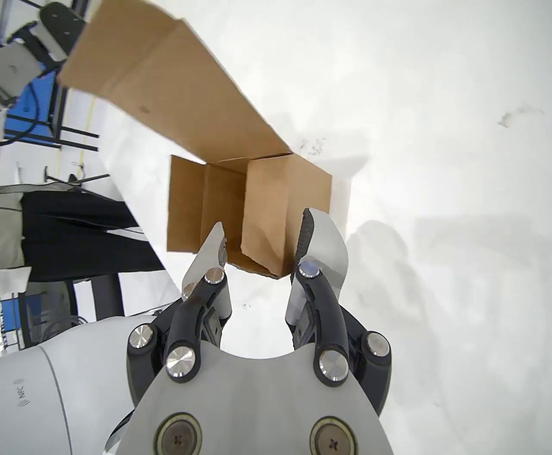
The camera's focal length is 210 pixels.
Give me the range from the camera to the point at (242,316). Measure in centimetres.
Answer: 25.5 cm
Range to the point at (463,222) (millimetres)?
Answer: 130 mm
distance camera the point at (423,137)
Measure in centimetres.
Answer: 14.4 cm
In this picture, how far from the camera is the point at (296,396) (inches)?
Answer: 2.1 in
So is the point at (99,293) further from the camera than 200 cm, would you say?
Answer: no
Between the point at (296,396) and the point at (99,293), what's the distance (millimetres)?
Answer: 1365 mm
